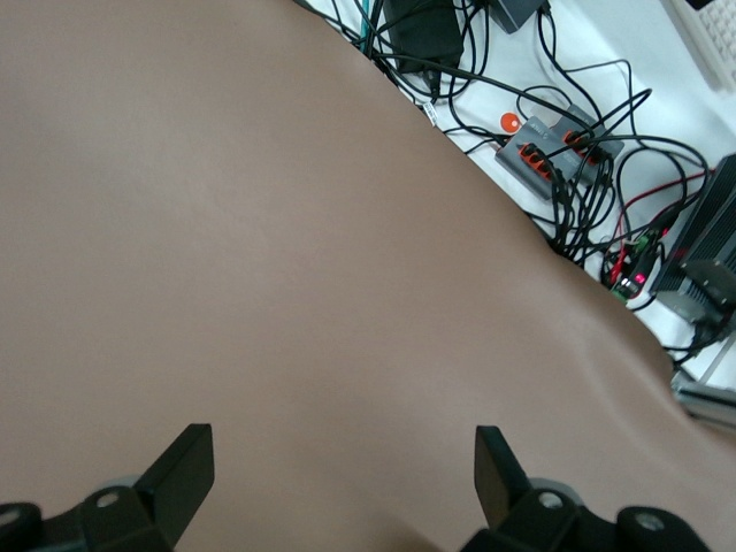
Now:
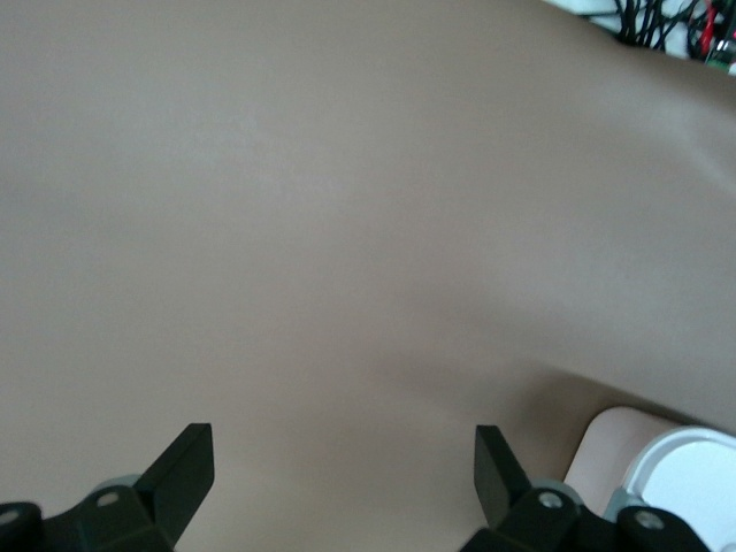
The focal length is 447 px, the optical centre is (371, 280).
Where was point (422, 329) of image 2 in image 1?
[292, 449]
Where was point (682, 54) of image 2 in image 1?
[595, 277]
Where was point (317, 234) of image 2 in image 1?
[222, 316]
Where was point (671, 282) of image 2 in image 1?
[539, 475]
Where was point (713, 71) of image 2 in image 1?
[615, 300]
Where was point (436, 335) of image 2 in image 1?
[304, 460]
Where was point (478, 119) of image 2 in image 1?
[415, 265]
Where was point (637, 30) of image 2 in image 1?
[566, 243]
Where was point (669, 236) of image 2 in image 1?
[549, 431]
